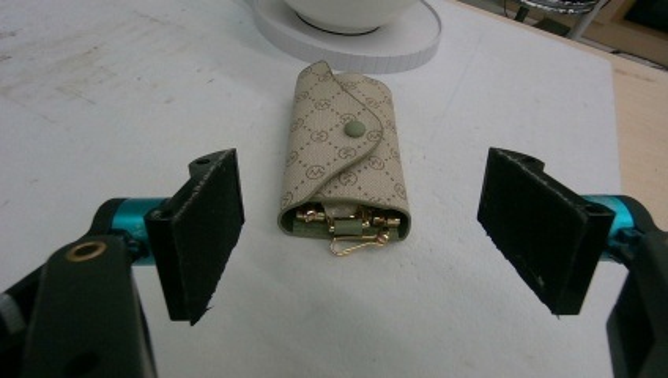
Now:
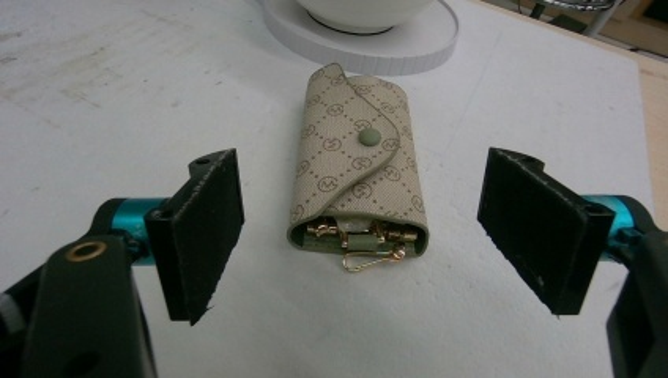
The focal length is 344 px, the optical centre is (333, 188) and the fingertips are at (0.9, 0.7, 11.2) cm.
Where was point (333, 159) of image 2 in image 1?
[320, 150]
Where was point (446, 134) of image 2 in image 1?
[429, 129]
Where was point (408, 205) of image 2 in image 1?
[391, 192]
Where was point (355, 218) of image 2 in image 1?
[341, 204]
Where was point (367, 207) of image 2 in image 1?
[353, 193]
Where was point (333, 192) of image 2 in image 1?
[320, 180]
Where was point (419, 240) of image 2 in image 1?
[402, 225]
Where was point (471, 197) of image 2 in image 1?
[452, 187]
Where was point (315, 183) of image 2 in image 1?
[304, 171]
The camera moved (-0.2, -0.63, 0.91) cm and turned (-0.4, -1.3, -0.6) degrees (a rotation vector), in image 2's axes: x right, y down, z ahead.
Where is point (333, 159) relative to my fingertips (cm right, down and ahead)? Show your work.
In image 1: (320, 150)
Lens distortion: small
Corrected for the turn = (320, 150) rotated by (0.4, 1.3, 0.6) degrees = (328, 147)
Shift in y = 147 - 159 = -12 px
Pixels from centre = 147 - 188 = -41 px
Depth = (focal length · move down - pixels from centre · move ahead) / shift = (344 · (-0.63) - (-41) · 0.91) / (-12) = (-216.72 - (-37.31)) / (-12) = -179.41 / (-12) = 15.0 cm
Right of the camera = (x - centre x) · depth / focal length = (333 - 333) · 15.0 / 344 = 0.0 cm
Down from the camera = (y - centre y) · depth / focal length = (159 - 188) · 15.0 / 344 = -1.3 cm
From the fingertips = (right, down, depth) - fingertips = (0.0, -1.3, 15.0) - (0.9, 0.7, 11.2) = (-0.9, -2.0, 3.8) cm
Between the fingers? no
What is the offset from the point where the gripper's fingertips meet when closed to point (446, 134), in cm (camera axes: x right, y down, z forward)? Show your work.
In image 1: (429, 129)
Lens distortion: small
Corrected for the turn = (429, 129) rotated by (0.4, 1.3, 0.6) degrees = (438, 127)
Shift in x = 438 - 446 = -8 px, too small to triangulate
Depth by eye ≈ 21.6 cm
Right of the camera = (x - centre x) · depth / focal length = (446 - 333) · 21.6 / 344 = 7.1 cm
Down from the camera = (y - centre y) · depth / focal length = (134 - 188) · 21.6 / 344 = -3.4 cm
From the fingertips = (right, down, depth) - fingertips = (7.1, -3.4, 21.6) - (0.9, 0.7, 11.2) = (6.2, -4.1, 10.4) cm
Between the fingers? no
